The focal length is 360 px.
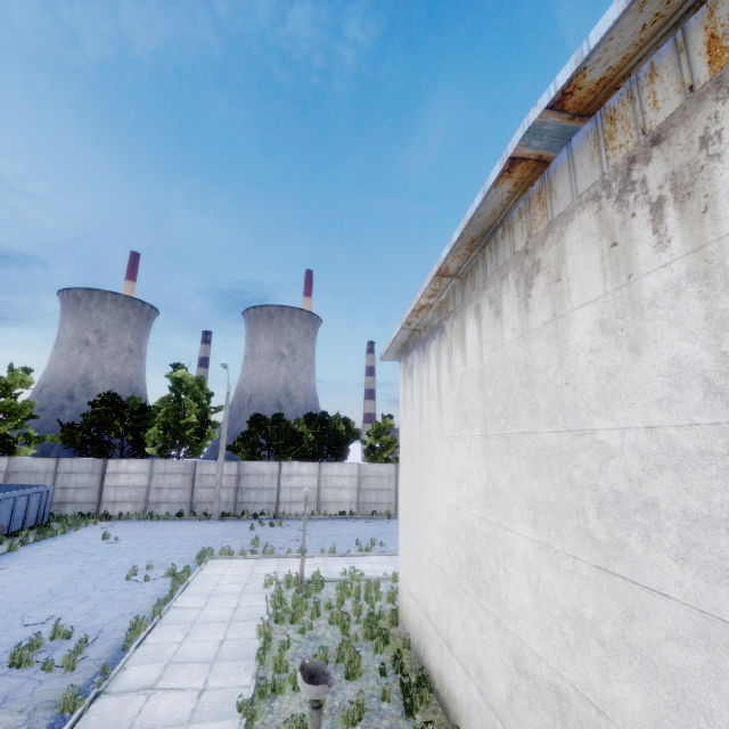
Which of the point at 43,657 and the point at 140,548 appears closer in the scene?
the point at 43,657

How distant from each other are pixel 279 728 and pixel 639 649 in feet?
20.1

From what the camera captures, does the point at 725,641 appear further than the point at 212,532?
No

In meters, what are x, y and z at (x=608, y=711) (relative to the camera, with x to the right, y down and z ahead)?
(2.33, 3.31, 3.47)

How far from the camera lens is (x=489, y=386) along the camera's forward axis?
6121 mm

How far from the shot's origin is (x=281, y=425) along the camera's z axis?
30031 millimetres

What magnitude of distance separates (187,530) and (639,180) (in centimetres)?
2474

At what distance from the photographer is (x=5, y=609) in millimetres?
10938

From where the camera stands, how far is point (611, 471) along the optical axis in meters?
3.61

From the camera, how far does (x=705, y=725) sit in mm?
2666

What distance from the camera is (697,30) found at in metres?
3.02

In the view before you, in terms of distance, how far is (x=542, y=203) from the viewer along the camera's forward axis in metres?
4.96

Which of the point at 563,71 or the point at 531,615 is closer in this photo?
the point at 563,71

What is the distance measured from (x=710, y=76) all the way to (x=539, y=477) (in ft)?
13.7

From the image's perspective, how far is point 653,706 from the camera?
10.0 feet

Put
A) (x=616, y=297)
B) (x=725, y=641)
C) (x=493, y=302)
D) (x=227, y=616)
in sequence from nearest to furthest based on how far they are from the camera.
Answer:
1. (x=725, y=641)
2. (x=616, y=297)
3. (x=493, y=302)
4. (x=227, y=616)

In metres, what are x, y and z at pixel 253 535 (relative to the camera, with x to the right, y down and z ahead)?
(-6.19, 9.55, 20.31)

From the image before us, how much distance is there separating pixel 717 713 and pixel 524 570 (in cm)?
233

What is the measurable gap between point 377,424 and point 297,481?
965cm

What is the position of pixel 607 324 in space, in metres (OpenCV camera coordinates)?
(2.51, -0.42, 3.76)

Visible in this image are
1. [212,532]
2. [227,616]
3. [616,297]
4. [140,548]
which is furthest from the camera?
[212,532]

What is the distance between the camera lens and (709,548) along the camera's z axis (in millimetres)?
2711

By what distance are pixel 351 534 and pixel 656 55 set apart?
22.1 metres
